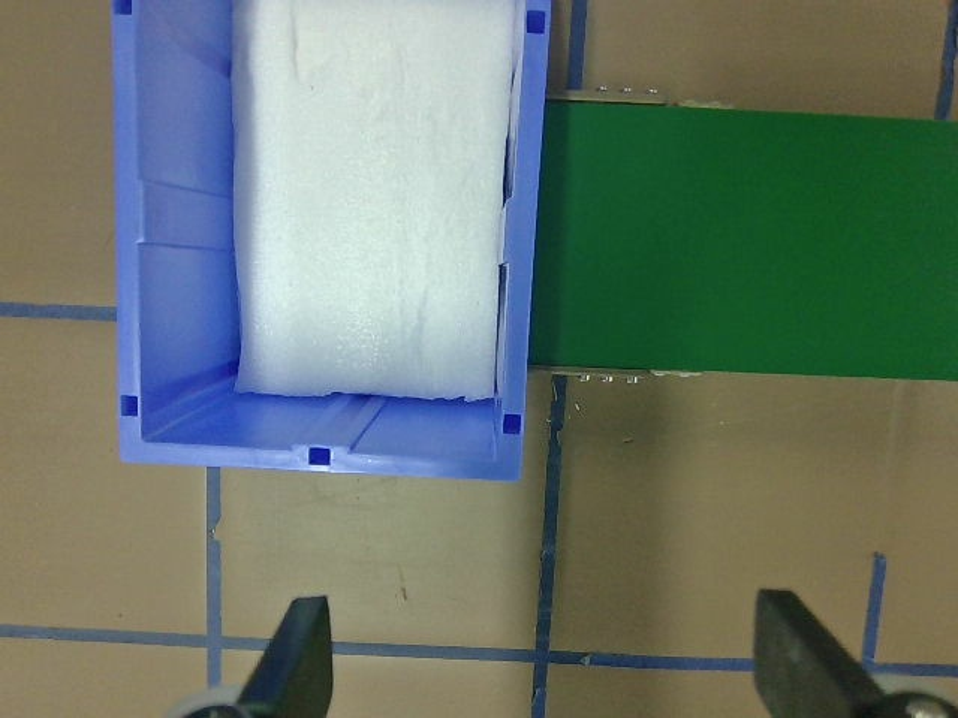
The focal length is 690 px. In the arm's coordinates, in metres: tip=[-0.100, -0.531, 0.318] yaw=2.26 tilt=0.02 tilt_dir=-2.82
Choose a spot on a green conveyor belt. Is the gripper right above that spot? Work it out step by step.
Green conveyor belt: at (716, 240)
Spot straight below the gripper: (508, 441)
Offset right in the picture ≈ 0.123 m
Offset up in the picture ≈ 0.101 m
Picture right, in the arm's axes = (cos(yaw), sin(yaw)) = (cos(2.26), sin(2.26)) = (-0.636, 0.772)
Picture up, in the arm's axes = (-sin(yaw), cos(yaw)) = (-0.772, -0.636)
Move = offset right × picture right + offset up × picture up = 0.123 × (-0.636, 0.772) + 0.101 × (-0.772, -0.636) = (-0.156, 0.031) m
Goal = tip + move = (-0.100, -0.531) + (-0.156, 0.031) = (-0.256, -0.500) m
Length of the move = √((-0.156)² + 0.031²) = 0.159 m
Lined up (within 0.02 m)? 0.159 ≥ 0.02, so no
